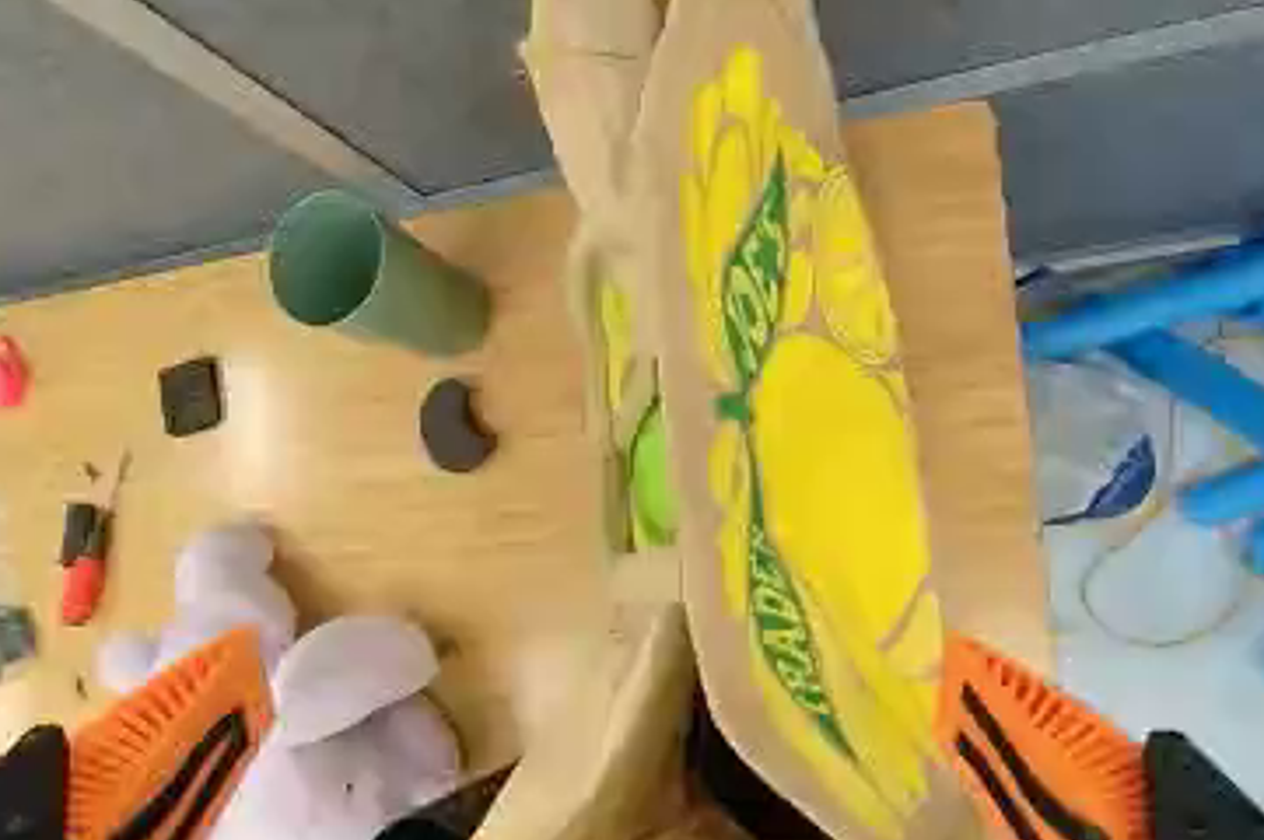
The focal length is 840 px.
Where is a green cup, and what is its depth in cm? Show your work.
Location: (421, 302)
Opposite edges: (365, 339), (392, 223)
Size in the image = √((392 - 365)² + (339 - 223)²) = 119 px
Real size ≈ 7.6 cm
Distance from the camera = focal length · real size / size in the image = 840 · 7.6 / 119 = 53.6 cm
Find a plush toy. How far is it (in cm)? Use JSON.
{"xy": [362, 750], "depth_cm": 58.2}
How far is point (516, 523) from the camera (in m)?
0.674
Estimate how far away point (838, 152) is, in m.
0.517
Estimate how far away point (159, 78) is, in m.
0.555
